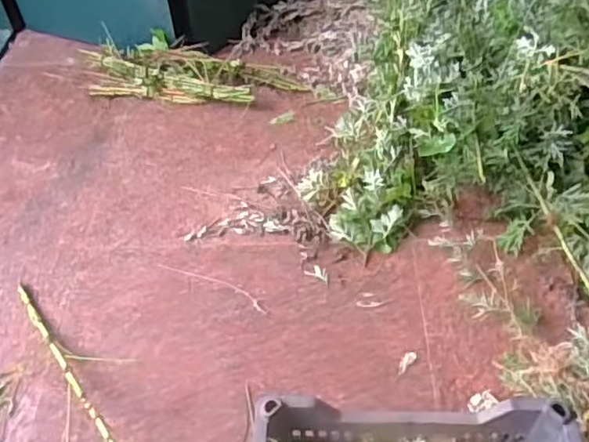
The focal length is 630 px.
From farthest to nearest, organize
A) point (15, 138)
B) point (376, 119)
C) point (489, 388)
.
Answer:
point (15, 138), point (376, 119), point (489, 388)

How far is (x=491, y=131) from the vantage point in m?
1.014

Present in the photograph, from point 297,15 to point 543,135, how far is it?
2.388ft

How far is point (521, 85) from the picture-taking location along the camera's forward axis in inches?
39.55

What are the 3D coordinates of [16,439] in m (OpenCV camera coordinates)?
(-0.381, 0.299, 0.862)

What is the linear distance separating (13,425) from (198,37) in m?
0.878

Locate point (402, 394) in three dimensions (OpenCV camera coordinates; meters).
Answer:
(0.151, 0.242, 0.875)

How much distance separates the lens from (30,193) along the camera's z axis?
3.873 ft

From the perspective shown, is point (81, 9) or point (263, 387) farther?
point (81, 9)

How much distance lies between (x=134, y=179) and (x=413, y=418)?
2.341ft

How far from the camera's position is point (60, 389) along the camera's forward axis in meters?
0.901

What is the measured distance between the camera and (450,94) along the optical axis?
41.37 inches

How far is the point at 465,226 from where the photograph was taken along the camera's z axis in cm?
106.4

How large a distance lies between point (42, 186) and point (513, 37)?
88.7 centimetres

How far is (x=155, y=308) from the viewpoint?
3.288 ft

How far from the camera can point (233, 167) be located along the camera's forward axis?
1.203 meters

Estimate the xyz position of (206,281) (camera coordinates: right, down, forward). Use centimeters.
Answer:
(-14.4, 9.9, 102.7)

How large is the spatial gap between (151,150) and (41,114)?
11.24 inches

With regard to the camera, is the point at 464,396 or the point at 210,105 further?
the point at 210,105

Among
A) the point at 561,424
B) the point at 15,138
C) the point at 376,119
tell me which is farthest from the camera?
the point at 15,138

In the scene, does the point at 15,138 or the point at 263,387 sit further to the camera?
the point at 15,138

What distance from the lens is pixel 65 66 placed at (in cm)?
143.4

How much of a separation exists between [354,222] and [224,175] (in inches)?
11.08
